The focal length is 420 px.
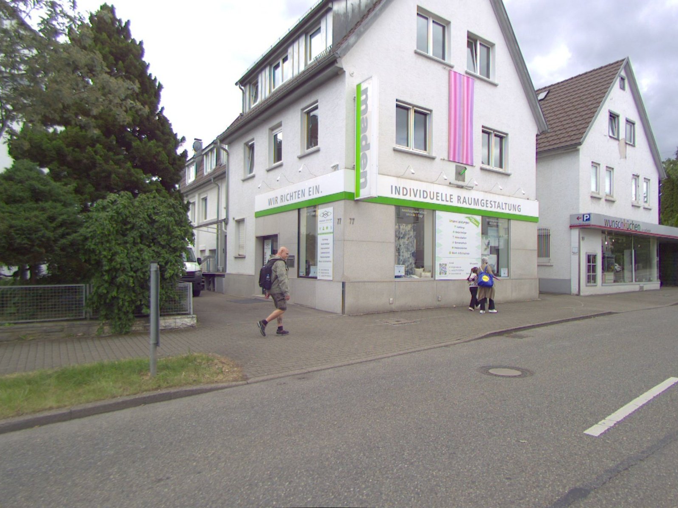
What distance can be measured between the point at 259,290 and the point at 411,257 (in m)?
7.28

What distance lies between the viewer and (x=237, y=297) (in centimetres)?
1468

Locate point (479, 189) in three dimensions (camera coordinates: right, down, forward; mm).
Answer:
(5017, -2207, 14997)

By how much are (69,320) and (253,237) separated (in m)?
8.71

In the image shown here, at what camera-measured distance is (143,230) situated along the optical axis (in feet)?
28.6

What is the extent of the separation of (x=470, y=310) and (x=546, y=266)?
10199 millimetres

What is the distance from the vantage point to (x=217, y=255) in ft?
81.3

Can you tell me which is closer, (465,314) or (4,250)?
(4,250)

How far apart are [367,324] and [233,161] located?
11278mm

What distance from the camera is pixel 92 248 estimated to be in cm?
793

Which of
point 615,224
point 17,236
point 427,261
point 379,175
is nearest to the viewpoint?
point 17,236

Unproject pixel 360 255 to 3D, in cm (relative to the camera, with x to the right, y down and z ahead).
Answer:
(61, 3, 1184)

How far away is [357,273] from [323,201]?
2.28 m

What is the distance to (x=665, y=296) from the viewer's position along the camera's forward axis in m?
18.1

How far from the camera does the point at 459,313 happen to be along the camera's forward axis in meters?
11.6

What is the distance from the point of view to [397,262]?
46.5 feet

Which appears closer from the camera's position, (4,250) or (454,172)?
(4,250)

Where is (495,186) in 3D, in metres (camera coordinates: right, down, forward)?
(5.78, -2.39, 15.61)

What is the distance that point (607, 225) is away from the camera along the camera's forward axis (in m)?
19.9

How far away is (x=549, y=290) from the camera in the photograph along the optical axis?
1970 cm

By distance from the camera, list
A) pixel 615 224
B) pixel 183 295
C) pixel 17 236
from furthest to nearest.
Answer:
pixel 615 224, pixel 183 295, pixel 17 236

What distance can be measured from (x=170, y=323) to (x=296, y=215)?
585cm

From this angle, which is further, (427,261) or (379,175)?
(427,261)
